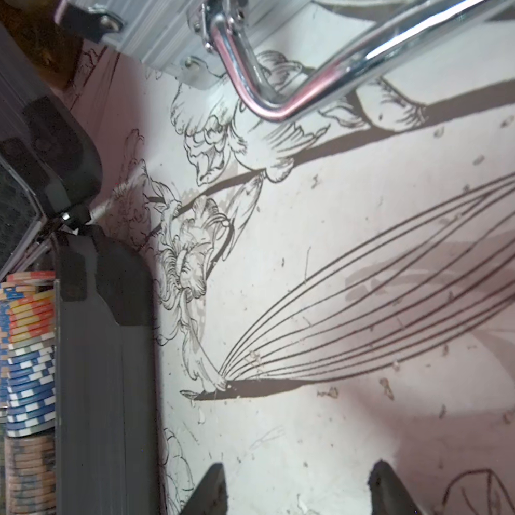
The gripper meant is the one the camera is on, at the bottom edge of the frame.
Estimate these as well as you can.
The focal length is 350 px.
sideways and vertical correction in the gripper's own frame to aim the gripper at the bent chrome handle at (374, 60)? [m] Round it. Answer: right: 0.02m, then up: 0.10m
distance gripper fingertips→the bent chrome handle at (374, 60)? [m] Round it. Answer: 0.11m
